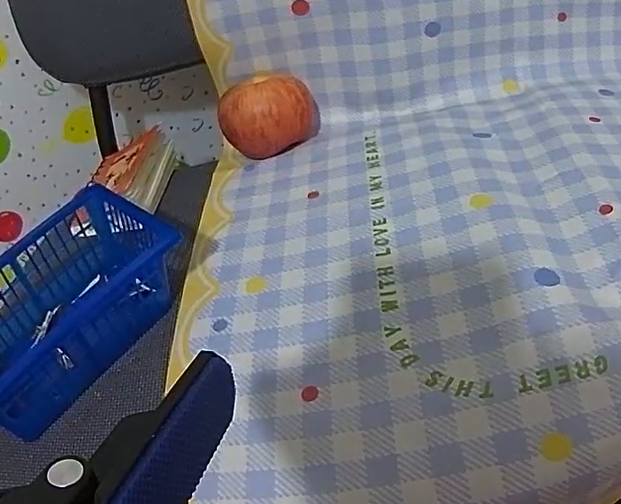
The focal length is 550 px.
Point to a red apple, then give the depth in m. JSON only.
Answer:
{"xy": [267, 117], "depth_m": 0.430}

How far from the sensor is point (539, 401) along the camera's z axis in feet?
0.77

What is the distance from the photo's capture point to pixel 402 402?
0.26 metres

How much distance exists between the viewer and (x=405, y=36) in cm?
43.7

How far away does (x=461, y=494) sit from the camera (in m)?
0.22

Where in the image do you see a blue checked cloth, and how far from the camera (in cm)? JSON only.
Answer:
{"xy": [526, 135], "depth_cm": 39.3}

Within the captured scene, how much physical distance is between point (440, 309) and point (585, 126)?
212 mm

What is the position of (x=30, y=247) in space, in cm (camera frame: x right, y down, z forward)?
(-19.6, 0.0, 34.4)

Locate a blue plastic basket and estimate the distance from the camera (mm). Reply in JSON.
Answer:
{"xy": [54, 303], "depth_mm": 360}

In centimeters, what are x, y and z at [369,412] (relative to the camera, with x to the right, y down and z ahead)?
(2.7, 8.0, 26.3)

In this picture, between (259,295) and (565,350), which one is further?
(259,295)

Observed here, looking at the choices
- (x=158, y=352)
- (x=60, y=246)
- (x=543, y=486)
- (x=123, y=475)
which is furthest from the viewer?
(x=60, y=246)

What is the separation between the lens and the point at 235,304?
1.123 ft

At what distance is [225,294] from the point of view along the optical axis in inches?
13.88

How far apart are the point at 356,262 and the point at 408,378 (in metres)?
0.09

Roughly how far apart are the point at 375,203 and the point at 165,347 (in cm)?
17.0

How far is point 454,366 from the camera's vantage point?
0.865 ft

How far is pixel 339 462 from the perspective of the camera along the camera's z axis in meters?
0.25

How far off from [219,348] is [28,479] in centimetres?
14.9

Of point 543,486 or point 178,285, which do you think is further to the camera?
point 178,285
